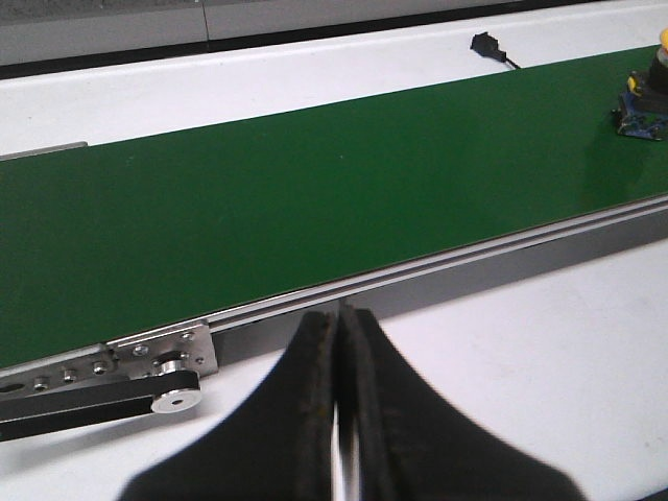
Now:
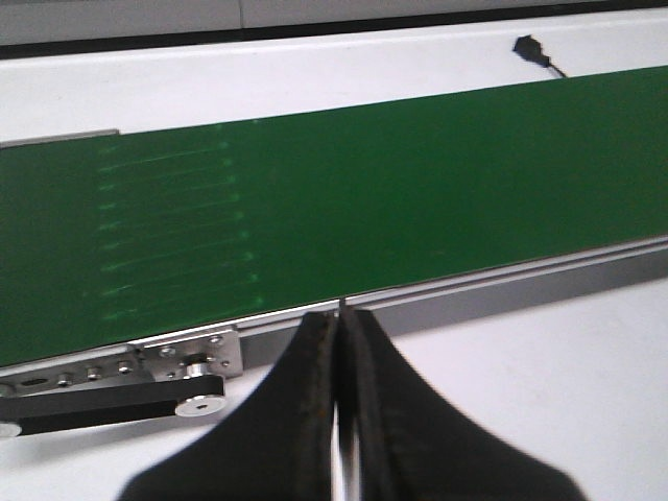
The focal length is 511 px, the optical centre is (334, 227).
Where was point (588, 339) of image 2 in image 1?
[550, 316]
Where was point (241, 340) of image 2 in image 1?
[213, 335]
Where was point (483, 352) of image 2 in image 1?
[451, 334]
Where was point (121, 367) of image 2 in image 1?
[96, 368]
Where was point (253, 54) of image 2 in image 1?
[218, 65]
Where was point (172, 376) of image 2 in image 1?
[148, 375]
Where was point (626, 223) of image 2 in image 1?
[576, 202]
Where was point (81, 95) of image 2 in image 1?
[51, 113]
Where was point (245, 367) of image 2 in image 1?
[220, 364]
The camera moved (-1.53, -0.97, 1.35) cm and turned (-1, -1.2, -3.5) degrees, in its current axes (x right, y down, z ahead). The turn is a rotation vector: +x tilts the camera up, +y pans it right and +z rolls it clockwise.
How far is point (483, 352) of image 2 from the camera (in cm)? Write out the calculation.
Same point in image 1: (451, 334)
Lens distortion: small
Without the rotation = (451, 334) rotated by (1, 1.2, 3.5) degrees = (455, 332)
Parallax in x = 455 − 483 = -28 px
Pixels from centre = 455 − 334 = 121 px
Depth = (focal length × move right − pixels from centre × move ahead) ÷ parallax = (511 × (-1.53) − 121 × 1.35) ÷ (-28) = (-781.83 − 163.35) ÷ (-28) = -945.18 ÷ (-28) = 33.8 cm
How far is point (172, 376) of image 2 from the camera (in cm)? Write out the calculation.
Same point in image 1: (148, 375)
Lens distortion: small
Without the rotation = (148, 375) rotated by (1, 1.2, 3.5) degrees = (153, 353)
Parallax in y = 353 − 376 = -23 px
Pixels from centre = 353 − 227 = 126 px
Depth = (focal length × move down − pixels from centre × move ahead) ÷ parallax = (511 × (-0.97) − 126 × 1.35) ÷ (-23) = (-495.67 − 170.1) ÷ (-23) = -665.77 ÷ (-23) = 28.9 cm
